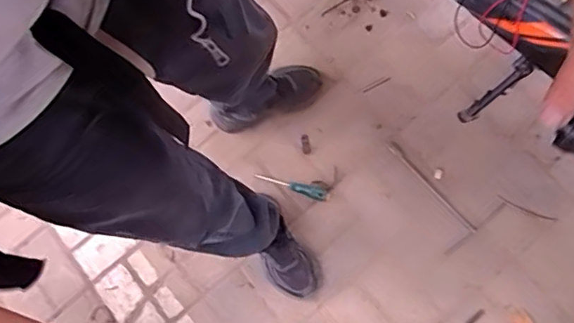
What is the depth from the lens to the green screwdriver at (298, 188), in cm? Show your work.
Opposite edges: (255, 177), (329, 187)
True span across the line of sight ≈ 17.9 cm
Span in the image = √((329 - 255)² + (187 - 177)²) = 75 px
Focal length ≈ 520 px
Distance = focal length × true span / span in the image = 520 × 17.9 / 75 = 124.1 cm
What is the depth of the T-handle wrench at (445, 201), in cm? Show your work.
Opposite edges: (387, 143), (499, 210)
True span across the line of sight ≈ 31.0 cm
Span in the image = √((499 - 387)² + (210 - 143)²) = 131 px
Distance = focal length × true span / span in the image = 520 × 31.0 / 131 = 123.1 cm
